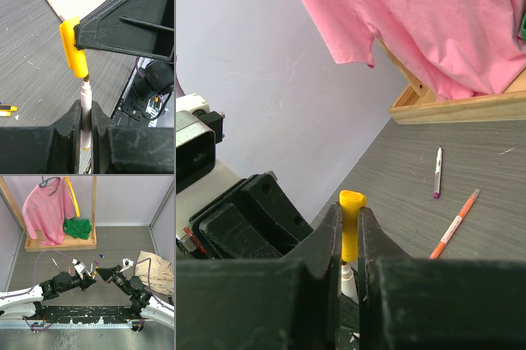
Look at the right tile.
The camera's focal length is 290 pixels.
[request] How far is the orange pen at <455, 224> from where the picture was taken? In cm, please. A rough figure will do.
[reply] About 44 centimetres
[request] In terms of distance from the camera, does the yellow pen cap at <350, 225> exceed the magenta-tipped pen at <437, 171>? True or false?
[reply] False
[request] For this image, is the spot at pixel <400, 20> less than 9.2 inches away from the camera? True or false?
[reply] False
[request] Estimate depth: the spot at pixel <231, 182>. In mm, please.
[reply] About 207 millimetres
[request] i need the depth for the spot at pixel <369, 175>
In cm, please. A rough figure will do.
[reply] About 73 centimetres
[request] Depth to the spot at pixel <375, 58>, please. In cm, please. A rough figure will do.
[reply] About 85 centimetres
